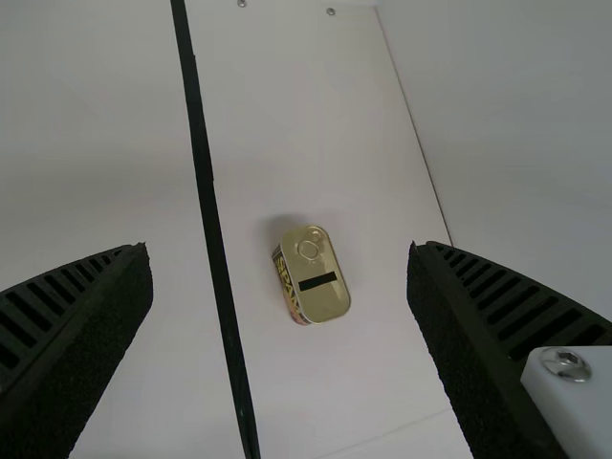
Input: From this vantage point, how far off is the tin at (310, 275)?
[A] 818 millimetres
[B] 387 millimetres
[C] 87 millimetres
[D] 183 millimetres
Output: [B]
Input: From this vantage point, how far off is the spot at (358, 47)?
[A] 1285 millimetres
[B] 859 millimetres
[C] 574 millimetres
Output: [C]
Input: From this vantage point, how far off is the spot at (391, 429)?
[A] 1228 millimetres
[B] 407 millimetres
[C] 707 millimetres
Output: [B]
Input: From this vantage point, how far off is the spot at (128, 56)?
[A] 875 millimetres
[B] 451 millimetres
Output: [B]
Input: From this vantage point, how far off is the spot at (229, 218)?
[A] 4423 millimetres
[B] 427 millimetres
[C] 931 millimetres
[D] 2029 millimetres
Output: [B]
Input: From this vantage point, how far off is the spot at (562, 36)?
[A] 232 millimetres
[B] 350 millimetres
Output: [B]
